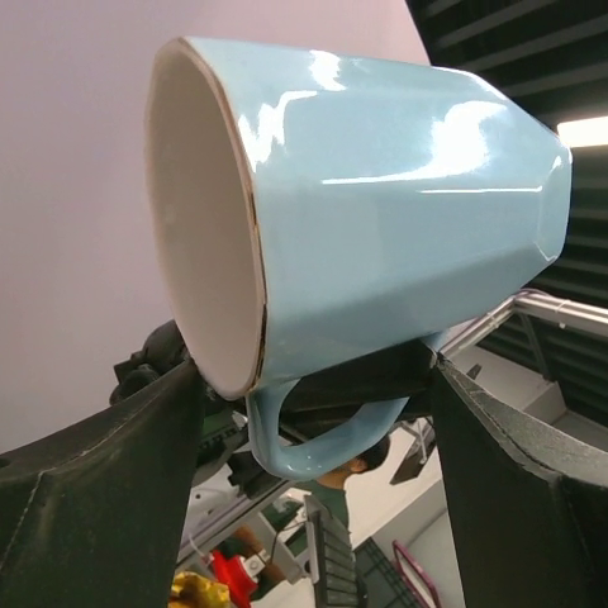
Operator: so is the mug at (361, 214) left of the tool tip or what
A: Yes
B: No
Robot: B: No
Operator: What's the distance from my viewpoint to the mug at (361, 214)?
A: 64 millimeters
B: 93 millimeters
C: 44 millimeters
D: 135 millimeters
Robot: B: 93 millimeters
